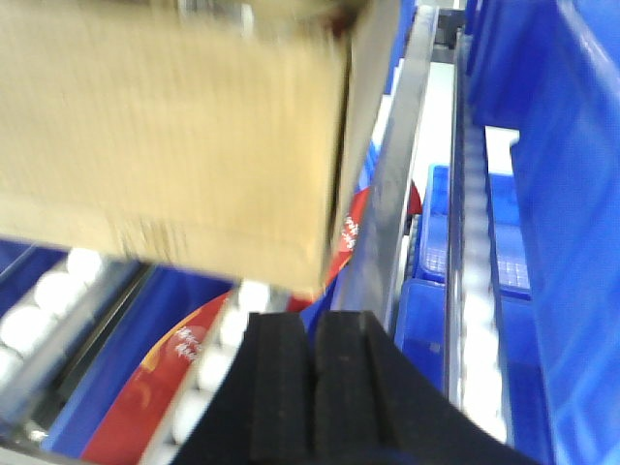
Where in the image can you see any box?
(164, 135)

